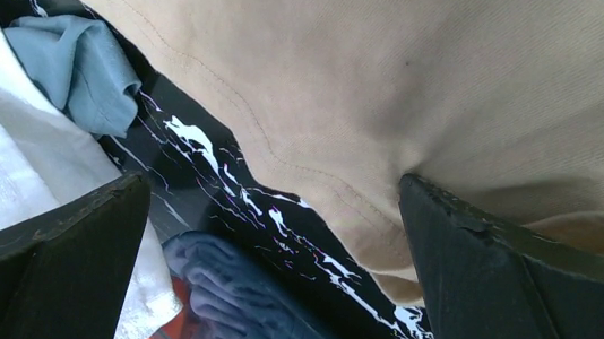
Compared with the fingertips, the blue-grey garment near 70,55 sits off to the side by 11 centimetres to the left.
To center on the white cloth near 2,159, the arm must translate left.
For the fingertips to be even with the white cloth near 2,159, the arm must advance 7 centimetres.
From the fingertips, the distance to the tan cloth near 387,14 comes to 7 centimetres.
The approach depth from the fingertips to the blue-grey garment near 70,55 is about 10 centimetres.
